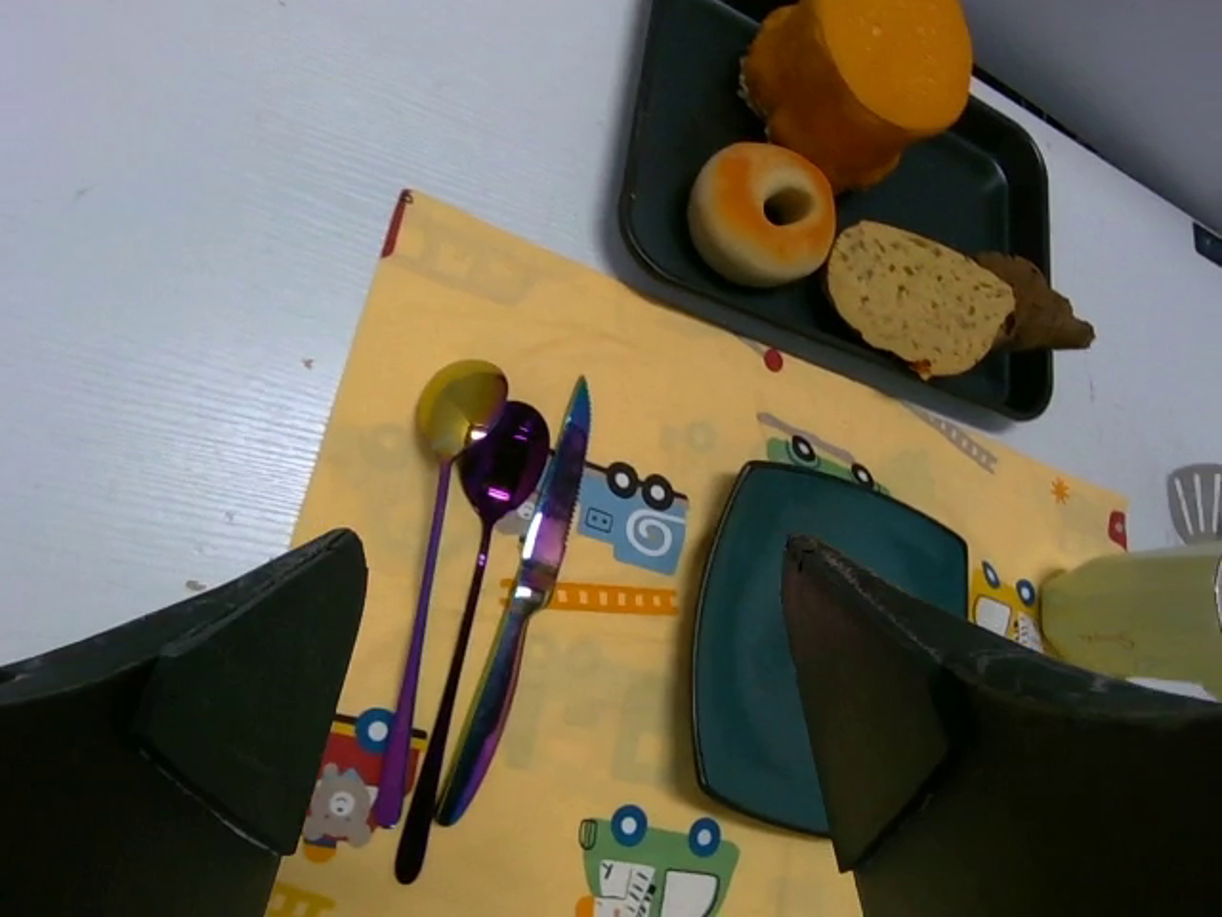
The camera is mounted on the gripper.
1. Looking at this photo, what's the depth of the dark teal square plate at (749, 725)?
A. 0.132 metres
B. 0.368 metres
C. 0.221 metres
B
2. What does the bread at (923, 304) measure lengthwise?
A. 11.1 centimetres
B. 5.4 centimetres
A
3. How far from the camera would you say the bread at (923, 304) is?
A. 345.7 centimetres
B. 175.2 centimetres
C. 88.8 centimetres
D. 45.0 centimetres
D
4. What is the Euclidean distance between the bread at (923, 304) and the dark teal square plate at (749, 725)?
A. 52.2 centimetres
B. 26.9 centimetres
B
